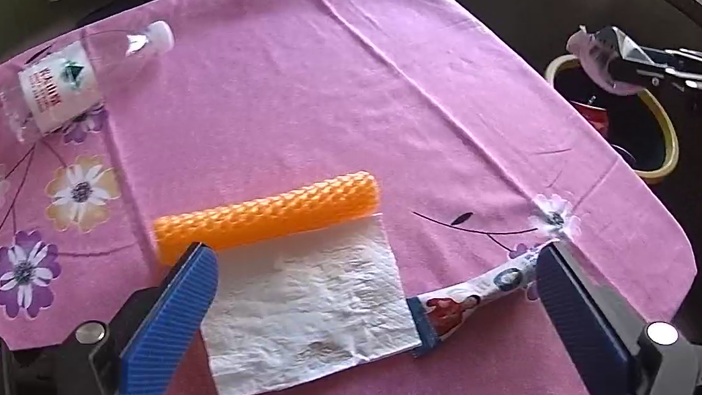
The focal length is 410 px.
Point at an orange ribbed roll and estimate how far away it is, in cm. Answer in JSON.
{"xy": [266, 217], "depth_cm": 22.7}
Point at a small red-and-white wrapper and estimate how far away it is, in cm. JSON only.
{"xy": [474, 301], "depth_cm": 24.3}
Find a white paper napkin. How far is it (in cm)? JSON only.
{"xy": [306, 314], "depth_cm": 22.2}
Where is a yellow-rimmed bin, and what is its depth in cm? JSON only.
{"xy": [666, 133], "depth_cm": 51.4}
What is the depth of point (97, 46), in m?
0.345
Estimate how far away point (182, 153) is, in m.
0.311
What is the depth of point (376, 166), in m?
0.334
